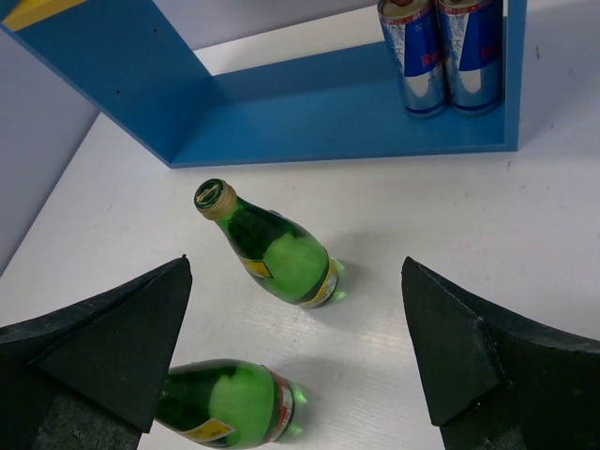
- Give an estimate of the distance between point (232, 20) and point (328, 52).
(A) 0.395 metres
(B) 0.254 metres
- B
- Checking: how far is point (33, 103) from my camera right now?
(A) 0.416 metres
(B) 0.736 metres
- B
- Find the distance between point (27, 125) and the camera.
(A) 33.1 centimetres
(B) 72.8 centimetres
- B
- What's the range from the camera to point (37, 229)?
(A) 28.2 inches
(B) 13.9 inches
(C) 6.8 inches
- A
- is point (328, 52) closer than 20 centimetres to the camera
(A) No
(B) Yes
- A
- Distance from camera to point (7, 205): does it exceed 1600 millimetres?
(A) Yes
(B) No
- B
